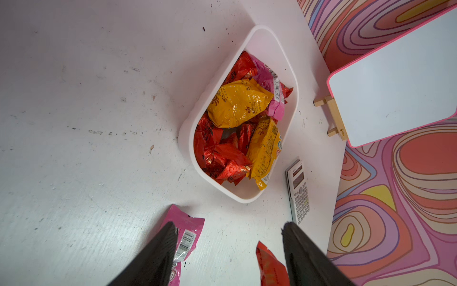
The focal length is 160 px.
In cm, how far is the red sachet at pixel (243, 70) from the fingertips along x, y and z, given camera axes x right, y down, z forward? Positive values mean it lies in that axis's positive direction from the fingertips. [2.4, -15.7, 16.4]
